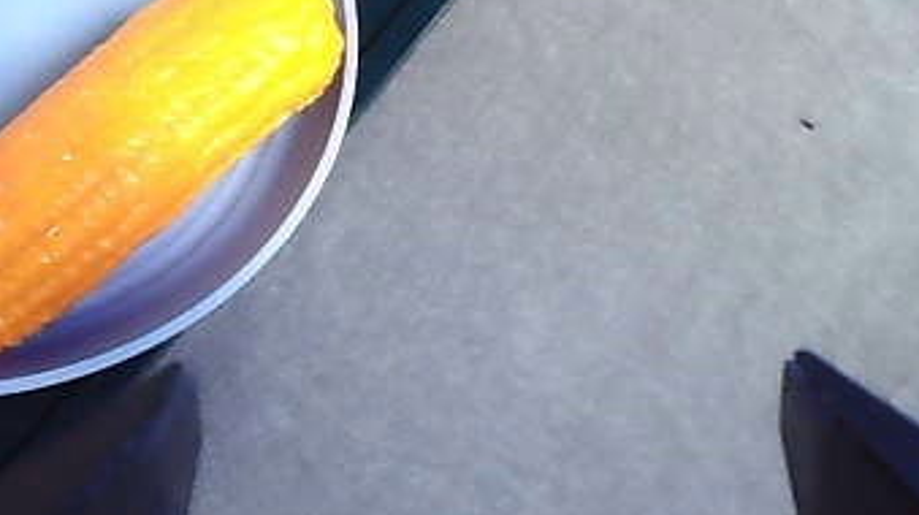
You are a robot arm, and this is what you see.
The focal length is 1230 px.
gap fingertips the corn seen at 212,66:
19.1 centimeters
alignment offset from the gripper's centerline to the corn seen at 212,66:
left: 6.9 centimeters, then down: 2.6 centimeters
